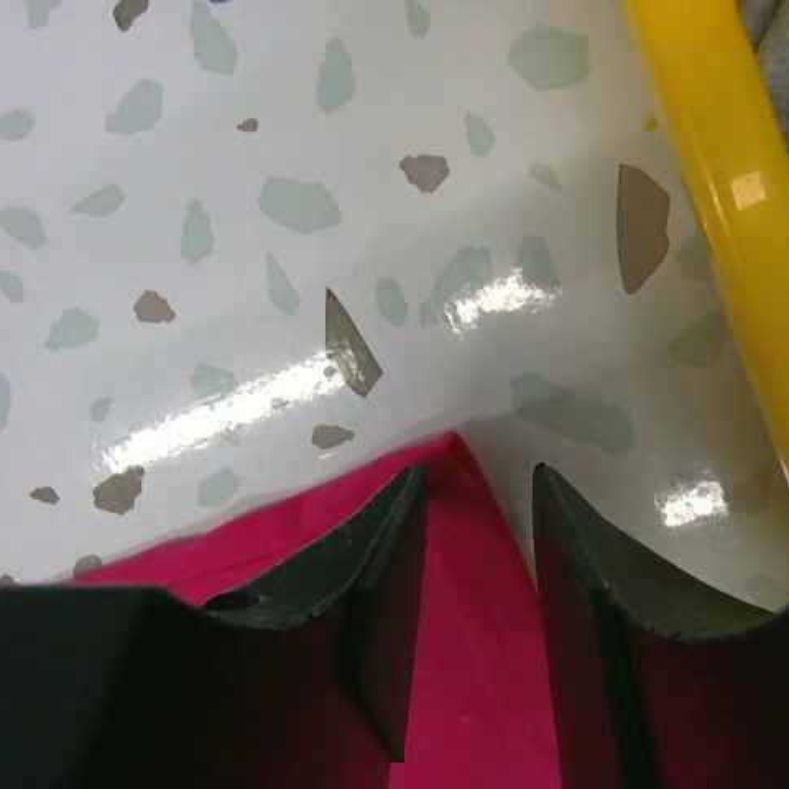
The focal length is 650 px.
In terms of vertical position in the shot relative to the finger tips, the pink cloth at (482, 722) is further down.
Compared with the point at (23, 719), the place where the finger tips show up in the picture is higher.
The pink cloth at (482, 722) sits 7.0 centimeters from the gripper's fingertips.
